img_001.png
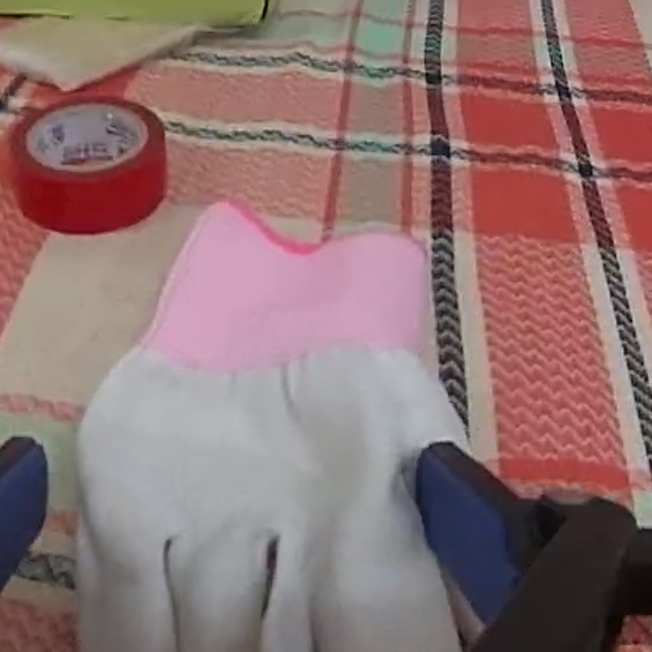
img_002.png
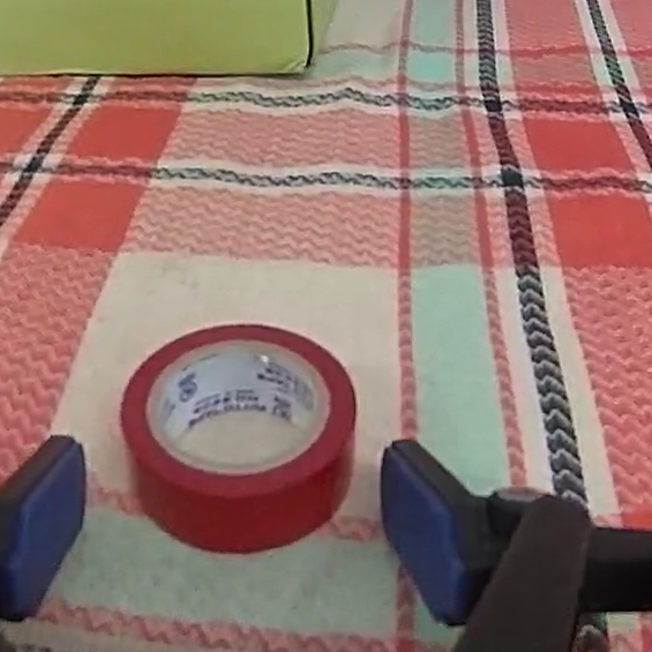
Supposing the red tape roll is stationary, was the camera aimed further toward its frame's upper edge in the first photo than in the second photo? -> no
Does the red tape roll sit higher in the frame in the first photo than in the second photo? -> yes
